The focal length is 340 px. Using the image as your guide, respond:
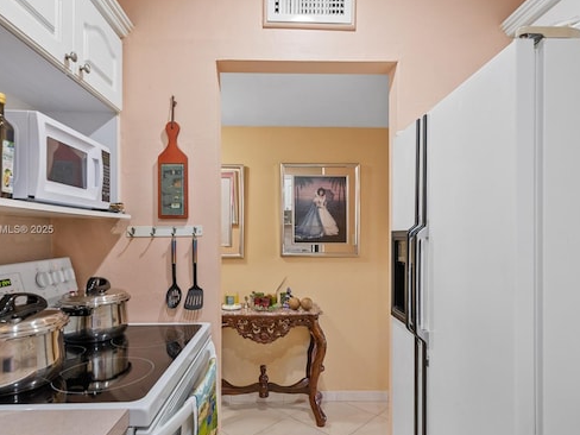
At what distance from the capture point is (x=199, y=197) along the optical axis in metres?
1.62

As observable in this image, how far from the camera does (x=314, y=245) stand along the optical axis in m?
2.98

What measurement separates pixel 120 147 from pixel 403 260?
137cm

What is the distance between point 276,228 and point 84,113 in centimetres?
174

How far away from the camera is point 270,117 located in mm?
2833

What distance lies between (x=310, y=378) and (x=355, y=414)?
51 centimetres

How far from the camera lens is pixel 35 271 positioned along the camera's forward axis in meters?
1.33

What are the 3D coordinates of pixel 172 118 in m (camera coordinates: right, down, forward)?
(-0.55, -0.46, 1.62)

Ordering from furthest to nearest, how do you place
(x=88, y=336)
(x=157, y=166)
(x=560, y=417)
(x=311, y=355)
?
(x=311, y=355) → (x=157, y=166) → (x=88, y=336) → (x=560, y=417)

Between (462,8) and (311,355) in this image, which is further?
(311,355)

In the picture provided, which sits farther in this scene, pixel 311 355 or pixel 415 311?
pixel 311 355

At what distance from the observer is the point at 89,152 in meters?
1.30

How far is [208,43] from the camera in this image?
5.34ft

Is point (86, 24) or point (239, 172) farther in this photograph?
point (239, 172)

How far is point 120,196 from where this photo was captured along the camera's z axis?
1585 millimetres

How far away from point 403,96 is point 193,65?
992mm

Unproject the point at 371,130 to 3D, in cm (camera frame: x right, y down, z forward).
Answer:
(71, -76, 307)

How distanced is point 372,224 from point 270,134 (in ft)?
3.89

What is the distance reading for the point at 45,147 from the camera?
3.28ft

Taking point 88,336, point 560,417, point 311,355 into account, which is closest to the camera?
point 560,417

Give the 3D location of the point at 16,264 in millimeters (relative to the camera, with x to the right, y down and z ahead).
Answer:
(-1025, 176, 1258)

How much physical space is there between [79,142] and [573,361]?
1.58m

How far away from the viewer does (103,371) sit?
103 cm
